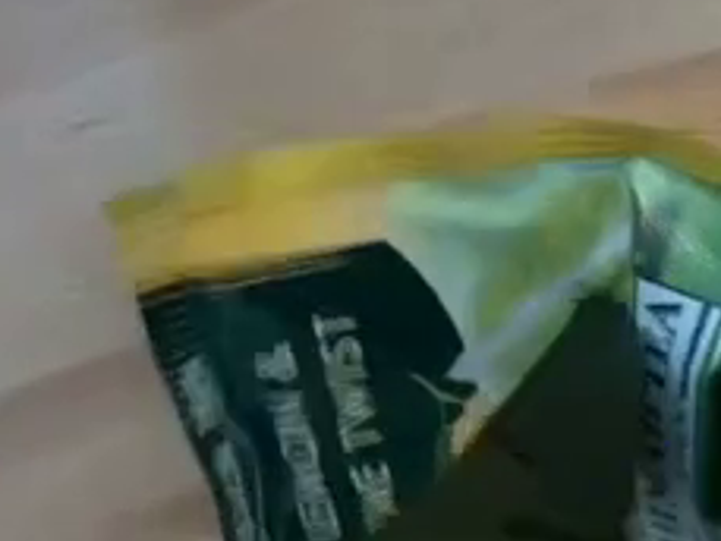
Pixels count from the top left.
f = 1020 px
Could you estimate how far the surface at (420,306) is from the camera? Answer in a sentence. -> The camera sees the surface at (420,306) at a depth of 9.1 cm.
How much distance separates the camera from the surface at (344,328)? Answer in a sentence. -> The range from the camera to the surface at (344,328) is 9.5 cm.
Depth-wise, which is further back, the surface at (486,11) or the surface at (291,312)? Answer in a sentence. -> Of the surface at (486,11) and the surface at (291,312), the one with the larger depth is the surface at (291,312).
